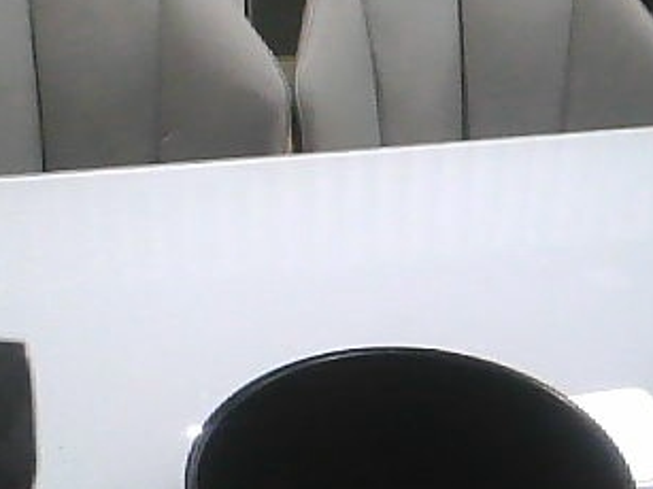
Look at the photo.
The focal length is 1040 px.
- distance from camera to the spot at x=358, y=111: 46.7 inches
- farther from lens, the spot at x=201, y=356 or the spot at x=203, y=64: the spot at x=203, y=64
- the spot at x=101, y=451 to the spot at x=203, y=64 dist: 25.2 inches
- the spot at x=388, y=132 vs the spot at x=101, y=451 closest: the spot at x=101, y=451
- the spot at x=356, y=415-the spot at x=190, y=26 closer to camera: the spot at x=356, y=415
